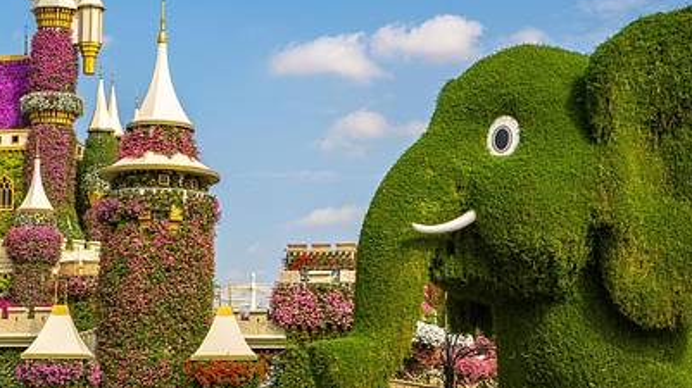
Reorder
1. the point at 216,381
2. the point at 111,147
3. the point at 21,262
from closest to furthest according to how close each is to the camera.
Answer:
the point at 216,381 → the point at 21,262 → the point at 111,147

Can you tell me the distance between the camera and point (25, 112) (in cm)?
3917

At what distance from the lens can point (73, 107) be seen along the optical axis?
3887 cm

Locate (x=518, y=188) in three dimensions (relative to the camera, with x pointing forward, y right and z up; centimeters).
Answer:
(1129, 139, 4)

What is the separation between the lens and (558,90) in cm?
1181

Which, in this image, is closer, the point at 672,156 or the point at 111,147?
the point at 672,156

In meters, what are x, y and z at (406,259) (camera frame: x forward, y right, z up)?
(11.23, 0.49, -0.53)

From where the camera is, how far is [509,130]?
38.4 feet

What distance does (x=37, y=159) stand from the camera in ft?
120

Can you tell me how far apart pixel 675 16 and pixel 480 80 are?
5.47 feet

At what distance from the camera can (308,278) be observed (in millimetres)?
23271

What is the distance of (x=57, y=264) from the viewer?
35.6 metres

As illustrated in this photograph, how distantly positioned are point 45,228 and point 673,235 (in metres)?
25.9

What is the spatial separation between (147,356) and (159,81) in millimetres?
4779

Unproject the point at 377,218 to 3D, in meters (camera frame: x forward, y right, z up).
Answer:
(11.42, 0.25, -0.20)

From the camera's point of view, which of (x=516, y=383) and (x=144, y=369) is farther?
(x=144, y=369)

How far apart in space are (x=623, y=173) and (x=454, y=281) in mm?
1630

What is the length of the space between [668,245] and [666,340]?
83 cm

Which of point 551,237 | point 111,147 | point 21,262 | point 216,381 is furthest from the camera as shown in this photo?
point 111,147

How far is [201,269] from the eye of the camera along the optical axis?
73.1 feet

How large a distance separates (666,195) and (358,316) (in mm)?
2728

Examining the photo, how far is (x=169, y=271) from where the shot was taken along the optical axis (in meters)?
21.9

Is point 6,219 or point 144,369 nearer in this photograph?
point 144,369
